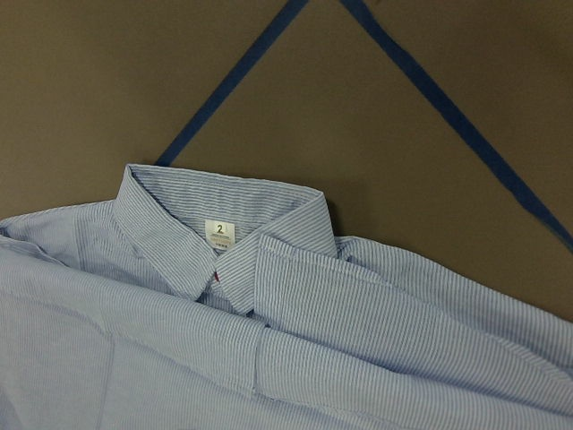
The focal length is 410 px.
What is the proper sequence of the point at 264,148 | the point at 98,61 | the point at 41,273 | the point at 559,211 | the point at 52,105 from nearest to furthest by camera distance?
the point at 559,211 < the point at 264,148 < the point at 98,61 < the point at 52,105 < the point at 41,273

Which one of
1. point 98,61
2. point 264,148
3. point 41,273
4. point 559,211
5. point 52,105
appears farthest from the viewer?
point 41,273

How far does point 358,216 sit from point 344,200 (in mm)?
15

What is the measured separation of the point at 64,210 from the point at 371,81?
0.281 meters

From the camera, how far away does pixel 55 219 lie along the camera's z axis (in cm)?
36.9

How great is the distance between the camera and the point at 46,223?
0.374 metres

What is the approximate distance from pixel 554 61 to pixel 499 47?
1.21 inches

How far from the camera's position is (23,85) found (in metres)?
0.349

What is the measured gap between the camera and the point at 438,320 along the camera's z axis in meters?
0.268

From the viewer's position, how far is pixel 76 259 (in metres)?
0.366

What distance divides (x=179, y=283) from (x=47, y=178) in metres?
0.161

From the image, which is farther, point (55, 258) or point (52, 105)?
point (55, 258)

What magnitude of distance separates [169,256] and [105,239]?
0.224 ft

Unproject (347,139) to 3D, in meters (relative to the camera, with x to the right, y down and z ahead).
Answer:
(0.040, -0.050, 0.278)

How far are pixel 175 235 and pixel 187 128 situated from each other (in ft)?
0.271

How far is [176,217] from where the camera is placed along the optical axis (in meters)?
0.323

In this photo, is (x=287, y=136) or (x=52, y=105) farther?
(x=52, y=105)

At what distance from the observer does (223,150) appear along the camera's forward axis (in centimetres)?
30.6

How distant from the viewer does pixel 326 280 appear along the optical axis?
281 millimetres

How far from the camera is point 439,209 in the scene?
0.271m

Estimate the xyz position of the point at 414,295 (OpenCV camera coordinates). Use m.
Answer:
(0.085, 0.055, 0.277)

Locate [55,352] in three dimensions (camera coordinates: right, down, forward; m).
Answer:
(-0.208, 0.125, 0.372)
